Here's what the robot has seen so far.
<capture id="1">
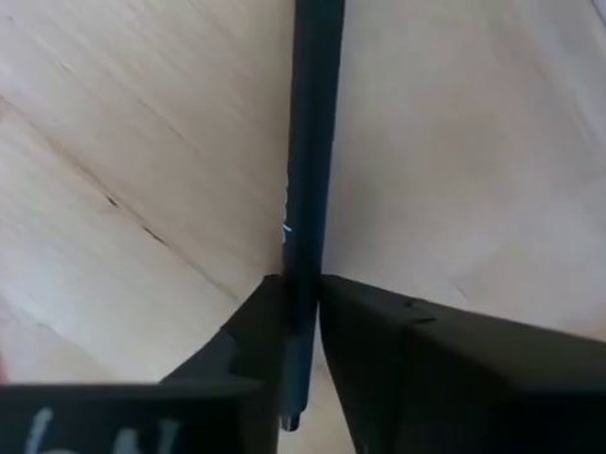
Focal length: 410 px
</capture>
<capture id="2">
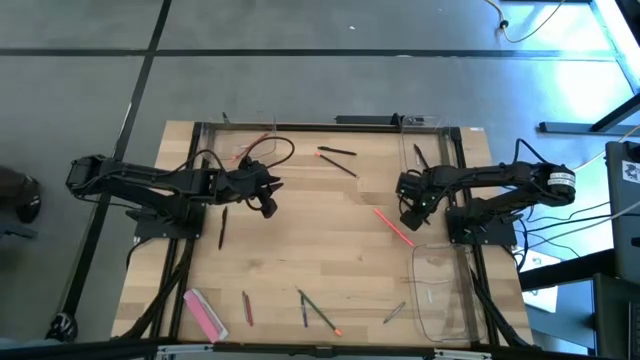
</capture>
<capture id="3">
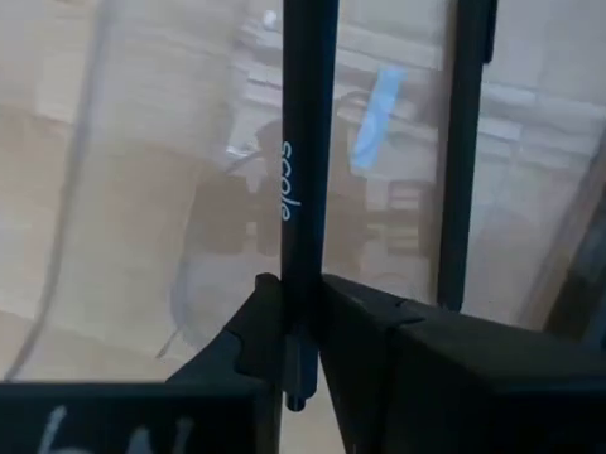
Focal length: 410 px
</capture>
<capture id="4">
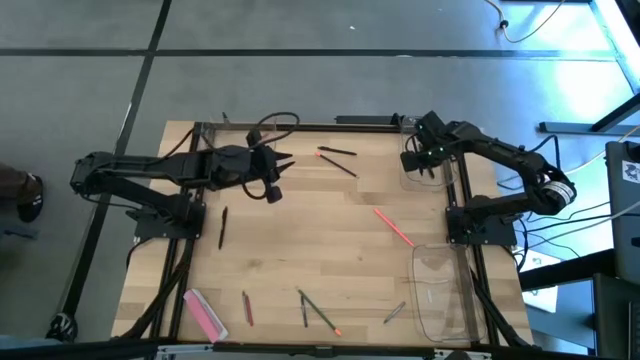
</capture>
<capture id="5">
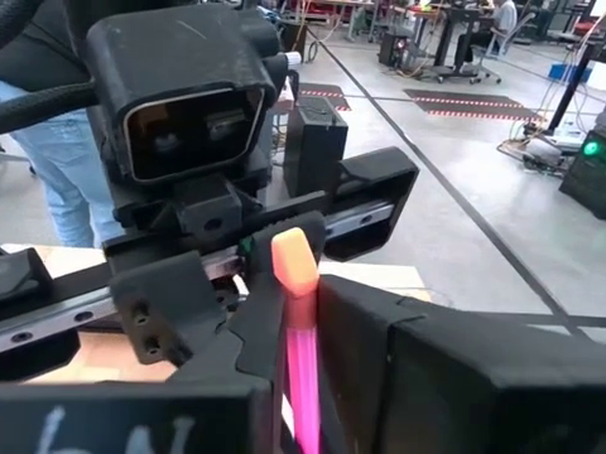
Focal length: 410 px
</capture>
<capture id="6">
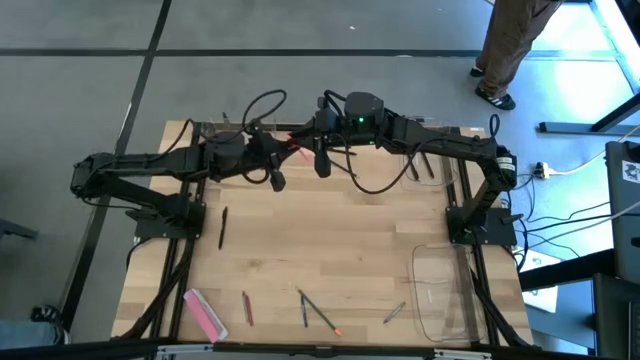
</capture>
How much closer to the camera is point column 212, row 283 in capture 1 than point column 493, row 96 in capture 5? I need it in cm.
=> 518.3 cm.
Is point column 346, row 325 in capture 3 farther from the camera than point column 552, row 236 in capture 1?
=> No.
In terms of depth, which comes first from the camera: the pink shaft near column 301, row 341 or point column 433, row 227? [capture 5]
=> The pink shaft near column 301, row 341.
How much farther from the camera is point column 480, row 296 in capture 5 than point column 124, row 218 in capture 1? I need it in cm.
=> 200.2 cm.
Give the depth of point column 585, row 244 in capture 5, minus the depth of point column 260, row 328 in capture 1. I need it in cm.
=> 259.9 cm.
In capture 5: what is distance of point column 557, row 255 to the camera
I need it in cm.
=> 251.3 cm.
